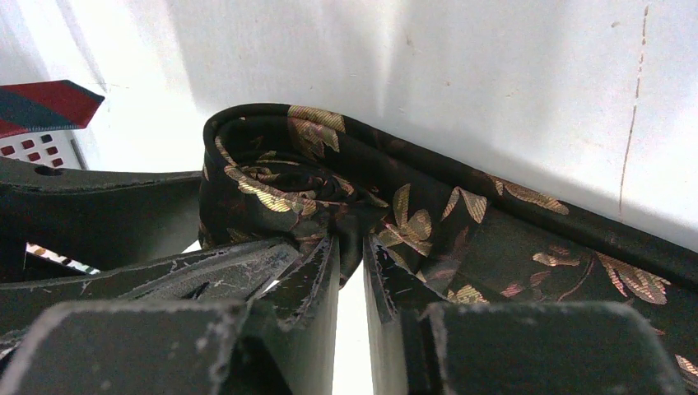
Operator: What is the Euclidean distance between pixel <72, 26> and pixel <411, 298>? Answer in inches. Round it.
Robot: Taking depth into account, pixel <72, 26> and pixel <411, 298> are 12 inches apart.
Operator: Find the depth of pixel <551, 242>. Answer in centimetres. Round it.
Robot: The depth of pixel <551, 242> is 12 centimetres.
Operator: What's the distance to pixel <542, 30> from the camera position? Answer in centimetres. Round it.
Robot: The camera is separated from pixel <542, 30> by 11 centimetres.
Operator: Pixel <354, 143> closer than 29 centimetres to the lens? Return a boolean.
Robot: True
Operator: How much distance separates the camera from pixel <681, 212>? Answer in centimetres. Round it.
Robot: Pixel <681, 212> sits 11 centimetres from the camera.
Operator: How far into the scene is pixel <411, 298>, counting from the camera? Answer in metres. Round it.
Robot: From the lens, pixel <411, 298> is about 0.08 metres away.
